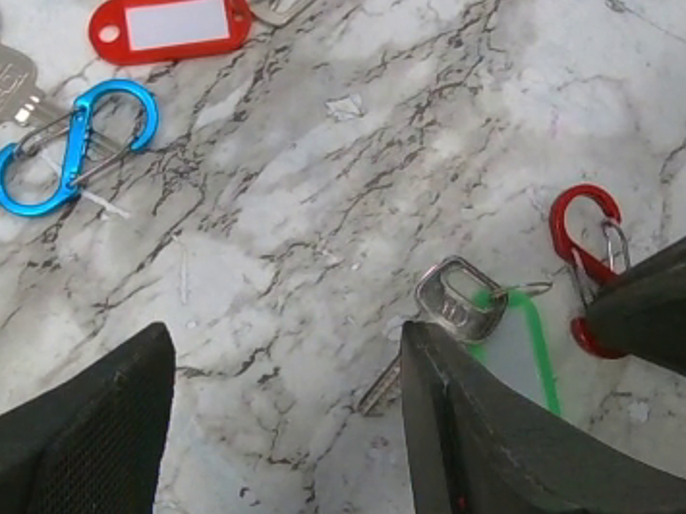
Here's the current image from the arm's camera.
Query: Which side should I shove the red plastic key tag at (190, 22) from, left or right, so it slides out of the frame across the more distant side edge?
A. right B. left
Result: B
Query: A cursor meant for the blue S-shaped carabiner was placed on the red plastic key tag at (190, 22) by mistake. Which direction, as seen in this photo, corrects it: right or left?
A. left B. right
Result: A
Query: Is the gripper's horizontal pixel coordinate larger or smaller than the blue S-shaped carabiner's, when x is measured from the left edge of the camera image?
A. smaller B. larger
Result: B
